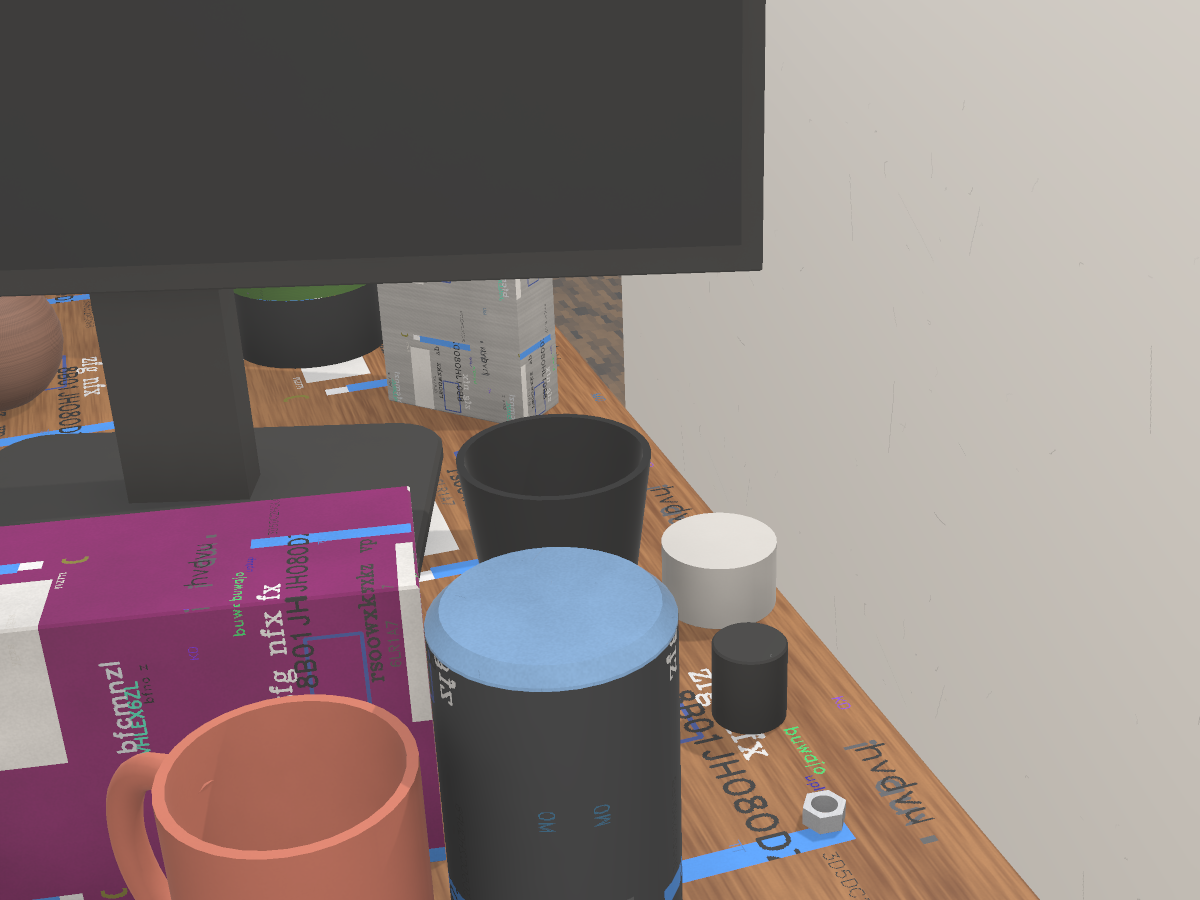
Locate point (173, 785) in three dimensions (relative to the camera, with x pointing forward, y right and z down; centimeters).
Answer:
(39.0, -10.7, 8.4)

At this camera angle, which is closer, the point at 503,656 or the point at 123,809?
the point at 503,656

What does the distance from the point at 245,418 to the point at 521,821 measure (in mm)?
355

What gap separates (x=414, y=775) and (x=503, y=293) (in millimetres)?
407

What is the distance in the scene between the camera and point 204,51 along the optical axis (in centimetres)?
60.8

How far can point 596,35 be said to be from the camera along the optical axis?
606mm

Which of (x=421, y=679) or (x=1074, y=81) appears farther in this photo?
(x=1074, y=81)

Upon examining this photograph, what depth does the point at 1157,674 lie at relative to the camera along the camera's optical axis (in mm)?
724

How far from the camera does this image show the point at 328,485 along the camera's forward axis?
28.16 inches

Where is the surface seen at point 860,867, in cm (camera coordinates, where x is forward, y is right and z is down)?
(48.7, 8.1, 13.1)

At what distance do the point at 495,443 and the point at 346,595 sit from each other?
0.155 m

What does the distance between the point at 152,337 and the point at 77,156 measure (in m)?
0.084

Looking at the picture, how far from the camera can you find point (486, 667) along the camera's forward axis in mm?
380

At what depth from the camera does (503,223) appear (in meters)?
0.639

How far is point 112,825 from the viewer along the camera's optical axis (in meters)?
0.427

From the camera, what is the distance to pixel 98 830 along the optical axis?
47.1cm

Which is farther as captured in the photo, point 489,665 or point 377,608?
point 377,608
